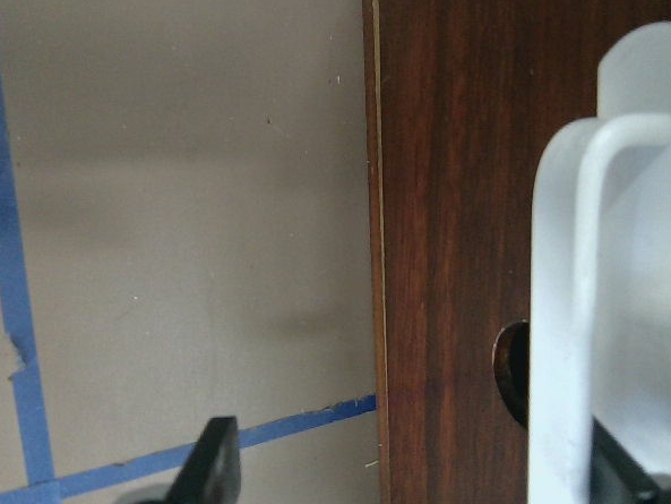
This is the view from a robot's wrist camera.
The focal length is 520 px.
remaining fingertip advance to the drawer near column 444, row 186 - 6.3 centimeters.
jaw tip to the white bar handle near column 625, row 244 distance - 8.4 centimeters.
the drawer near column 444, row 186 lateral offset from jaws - 2.4 centimeters to the right.
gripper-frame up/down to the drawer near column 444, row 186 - 7.2 centimeters up.
